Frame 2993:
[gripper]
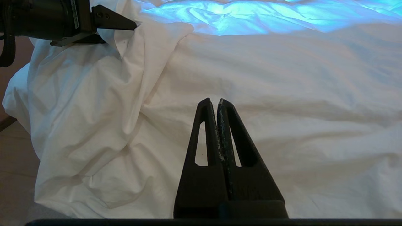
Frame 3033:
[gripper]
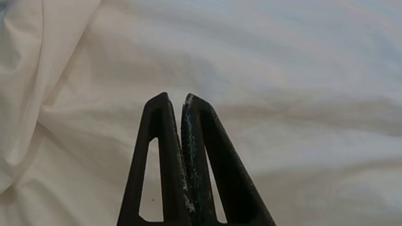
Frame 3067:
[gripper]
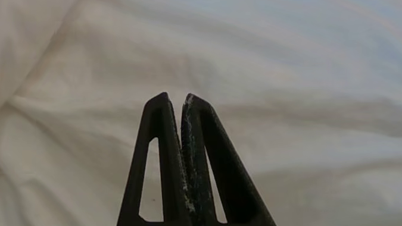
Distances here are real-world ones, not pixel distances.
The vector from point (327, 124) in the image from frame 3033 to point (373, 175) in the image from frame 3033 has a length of 0.05 m.
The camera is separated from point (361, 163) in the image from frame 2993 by 0.27 m.
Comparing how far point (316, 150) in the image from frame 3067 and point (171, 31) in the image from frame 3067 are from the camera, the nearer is point (316, 150) in the image from frame 3067.
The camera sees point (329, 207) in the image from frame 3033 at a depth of 0.30 m.
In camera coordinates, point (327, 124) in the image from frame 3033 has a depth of 0.33 m.
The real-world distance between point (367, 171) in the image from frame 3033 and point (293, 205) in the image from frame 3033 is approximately 0.07 m.
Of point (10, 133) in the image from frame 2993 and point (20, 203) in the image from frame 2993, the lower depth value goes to point (20, 203) in the image from frame 2993.
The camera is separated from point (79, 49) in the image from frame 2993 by 0.33 m.
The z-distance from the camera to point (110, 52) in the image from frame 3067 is 0.37 m.
